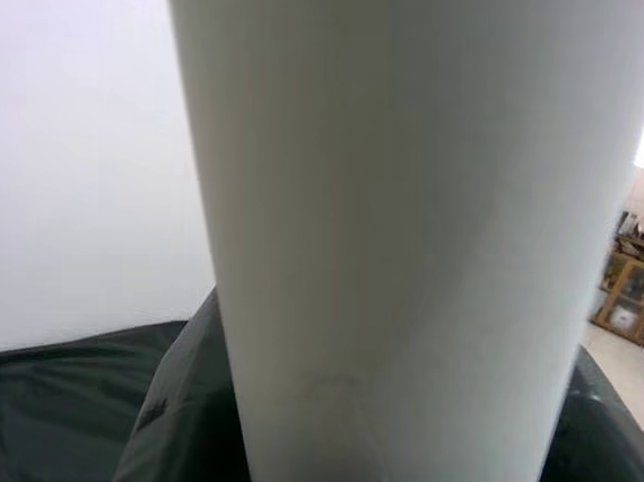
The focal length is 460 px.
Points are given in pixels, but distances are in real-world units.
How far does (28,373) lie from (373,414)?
0.527 meters

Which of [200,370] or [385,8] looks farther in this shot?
[200,370]

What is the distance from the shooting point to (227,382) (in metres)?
0.065

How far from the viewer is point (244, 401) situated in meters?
0.063

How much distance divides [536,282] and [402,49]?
0.030 meters

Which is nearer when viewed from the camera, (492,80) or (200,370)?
(492,80)

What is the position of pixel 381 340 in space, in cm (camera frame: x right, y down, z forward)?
(0.7, 1.2, 5.4)

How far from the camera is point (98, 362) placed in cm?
51.3

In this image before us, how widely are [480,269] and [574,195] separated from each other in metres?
0.013

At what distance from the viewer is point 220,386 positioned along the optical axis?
6.4 cm

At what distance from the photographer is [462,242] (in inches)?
1.92

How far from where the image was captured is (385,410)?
0.058 m

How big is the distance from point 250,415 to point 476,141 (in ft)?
0.151

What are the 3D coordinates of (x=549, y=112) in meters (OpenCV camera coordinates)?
(0.022, -0.013, 0.045)

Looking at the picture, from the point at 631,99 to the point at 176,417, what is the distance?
65 millimetres

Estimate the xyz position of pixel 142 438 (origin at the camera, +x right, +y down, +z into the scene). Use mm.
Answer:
(-24, 26, 61)

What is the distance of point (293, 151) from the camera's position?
0.048 metres

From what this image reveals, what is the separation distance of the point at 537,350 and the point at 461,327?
12mm

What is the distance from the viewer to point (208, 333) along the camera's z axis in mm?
70

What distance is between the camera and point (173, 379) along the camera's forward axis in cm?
6.5
